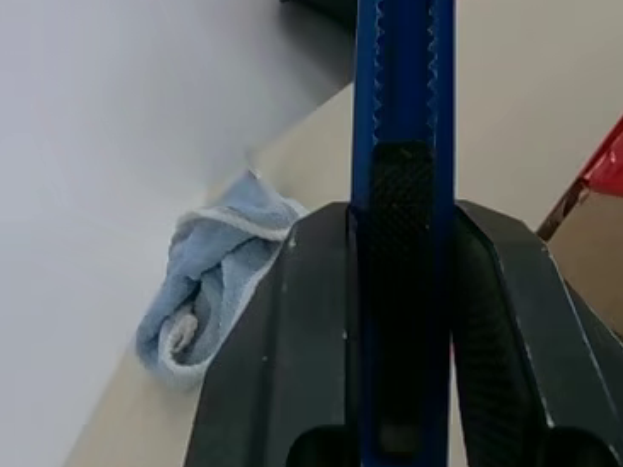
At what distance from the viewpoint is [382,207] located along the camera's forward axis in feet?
0.286

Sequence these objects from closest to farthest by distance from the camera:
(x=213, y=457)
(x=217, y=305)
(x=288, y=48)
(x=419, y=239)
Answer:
(x=213, y=457) < (x=419, y=239) < (x=217, y=305) < (x=288, y=48)

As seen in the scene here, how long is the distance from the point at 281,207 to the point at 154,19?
415 millimetres

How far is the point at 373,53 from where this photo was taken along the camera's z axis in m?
0.094

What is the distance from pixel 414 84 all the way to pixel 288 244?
29 millimetres

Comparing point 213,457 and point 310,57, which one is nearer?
point 213,457

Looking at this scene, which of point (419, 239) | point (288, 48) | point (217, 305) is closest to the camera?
point (419, 239)

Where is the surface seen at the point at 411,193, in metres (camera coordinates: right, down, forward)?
(0.013, -0.005, 0.087)

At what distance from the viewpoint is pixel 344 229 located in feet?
0.274

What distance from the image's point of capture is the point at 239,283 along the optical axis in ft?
1.650

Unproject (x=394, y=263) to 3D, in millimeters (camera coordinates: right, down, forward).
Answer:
(11, 4, 86)

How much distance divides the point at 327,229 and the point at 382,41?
0.100 ft

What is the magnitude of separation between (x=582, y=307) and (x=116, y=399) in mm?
614

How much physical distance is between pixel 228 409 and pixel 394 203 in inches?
1.40

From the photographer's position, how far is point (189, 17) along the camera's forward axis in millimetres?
841

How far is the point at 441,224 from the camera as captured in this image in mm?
86

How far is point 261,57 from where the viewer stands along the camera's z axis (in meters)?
0.883

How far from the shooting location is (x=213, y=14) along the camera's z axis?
0.861 metres

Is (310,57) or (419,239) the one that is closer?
(419,239)

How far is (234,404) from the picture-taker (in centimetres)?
6.4

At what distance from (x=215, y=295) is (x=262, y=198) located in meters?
0.083

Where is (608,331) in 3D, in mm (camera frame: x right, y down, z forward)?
(30, 10, 67)
